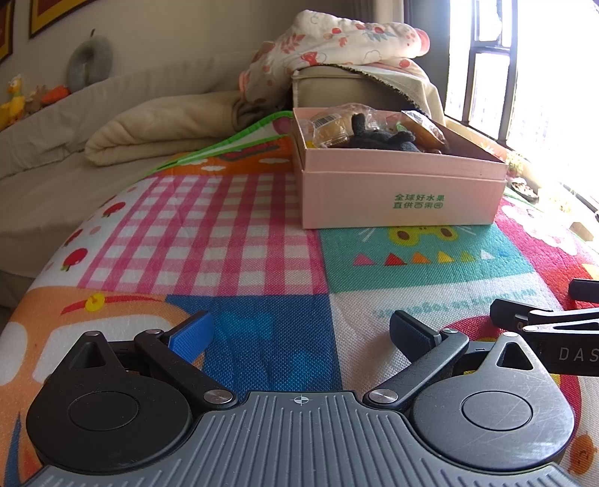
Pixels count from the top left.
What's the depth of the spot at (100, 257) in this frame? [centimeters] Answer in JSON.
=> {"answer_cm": 19.4}
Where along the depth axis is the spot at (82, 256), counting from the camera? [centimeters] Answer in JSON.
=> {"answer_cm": 19.5}
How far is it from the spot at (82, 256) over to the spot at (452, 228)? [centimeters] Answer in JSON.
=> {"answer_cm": 34.0}
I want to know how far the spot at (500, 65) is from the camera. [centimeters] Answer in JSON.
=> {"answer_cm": 172.8}
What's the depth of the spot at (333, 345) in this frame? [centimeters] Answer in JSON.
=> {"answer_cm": 14.4}
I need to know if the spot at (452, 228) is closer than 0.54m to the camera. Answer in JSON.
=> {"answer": true}
